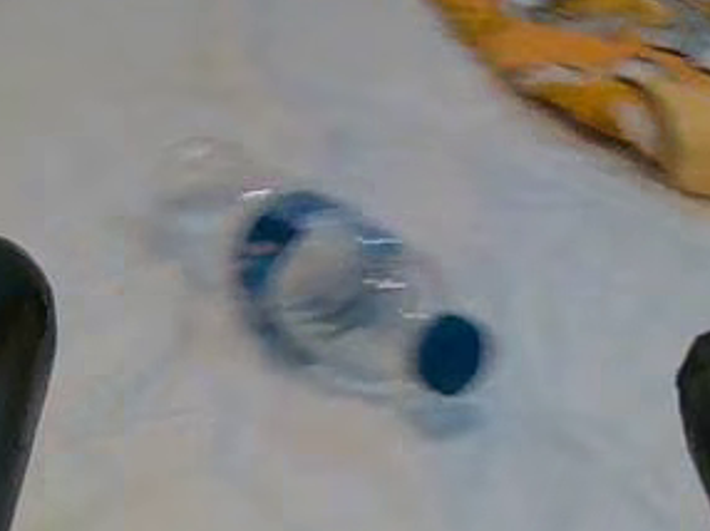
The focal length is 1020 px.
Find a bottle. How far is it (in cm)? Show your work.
Location: (328, 286)
Opposite edges: (278, 353), (354, 211)
Span in pixels = √((354 − 278)² + (353 − 211)²) = 161 px
Actual span ≈ 6.5 cm
Depth = focal length × actual span ÷ span in pixels = 1020 × 6.5 ÷ 161 = 41.2 cm
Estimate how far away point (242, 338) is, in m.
0.420
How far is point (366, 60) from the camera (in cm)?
71.5
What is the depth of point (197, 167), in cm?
55.4
